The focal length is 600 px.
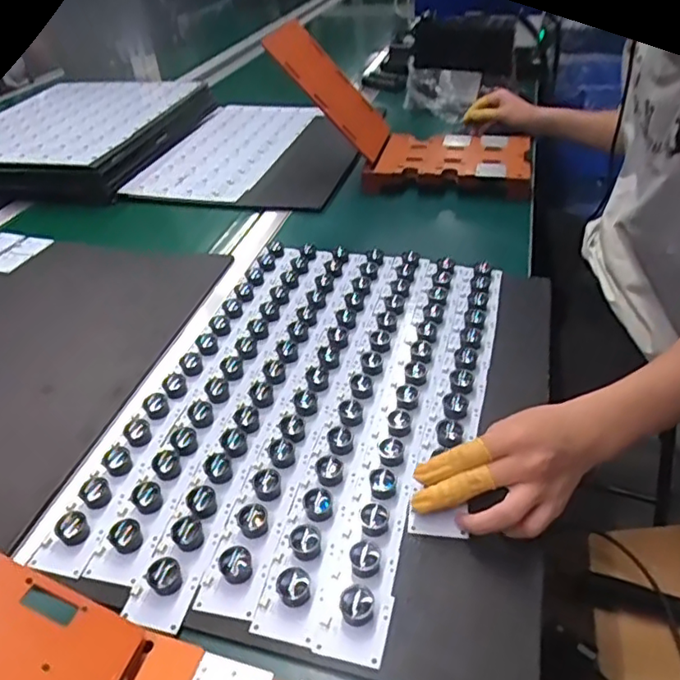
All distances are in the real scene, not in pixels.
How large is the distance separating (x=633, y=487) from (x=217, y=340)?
90.1 cm

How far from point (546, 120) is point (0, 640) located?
41.67 inches

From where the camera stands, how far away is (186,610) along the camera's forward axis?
40.4 centimetres

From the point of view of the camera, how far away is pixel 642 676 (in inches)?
33.15

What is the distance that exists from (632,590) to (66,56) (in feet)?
5.93

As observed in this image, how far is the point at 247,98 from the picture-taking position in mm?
1388

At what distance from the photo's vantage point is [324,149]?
1119 millimetres

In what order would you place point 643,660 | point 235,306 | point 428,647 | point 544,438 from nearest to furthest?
1. point 428,647
2. point 544,438
3. point 235,306
4. point 643,660

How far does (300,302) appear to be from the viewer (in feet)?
2.22

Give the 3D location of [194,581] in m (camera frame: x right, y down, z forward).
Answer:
(-0.103, 0.170, 0.419)

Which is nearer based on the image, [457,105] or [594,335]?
[594,335]

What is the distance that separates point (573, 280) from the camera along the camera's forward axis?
0.96 metres

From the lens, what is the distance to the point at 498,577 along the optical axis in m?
0.41

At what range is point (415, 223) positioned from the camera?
2.959 ft

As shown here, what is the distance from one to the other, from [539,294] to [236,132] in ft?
2.39

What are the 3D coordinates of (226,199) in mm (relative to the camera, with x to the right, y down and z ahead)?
(-177, -218, 924)

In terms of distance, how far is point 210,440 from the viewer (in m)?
0.52

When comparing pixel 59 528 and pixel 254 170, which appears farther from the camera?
pixel 254 170

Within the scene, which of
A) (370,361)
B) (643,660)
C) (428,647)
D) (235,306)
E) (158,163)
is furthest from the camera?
(158,163)

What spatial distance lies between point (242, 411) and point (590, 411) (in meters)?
0.29

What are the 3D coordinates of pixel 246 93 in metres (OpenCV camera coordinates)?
(-0.217, -0.573, 1.381)

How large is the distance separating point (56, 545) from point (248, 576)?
152mm

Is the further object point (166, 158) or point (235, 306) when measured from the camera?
point (166, 158)
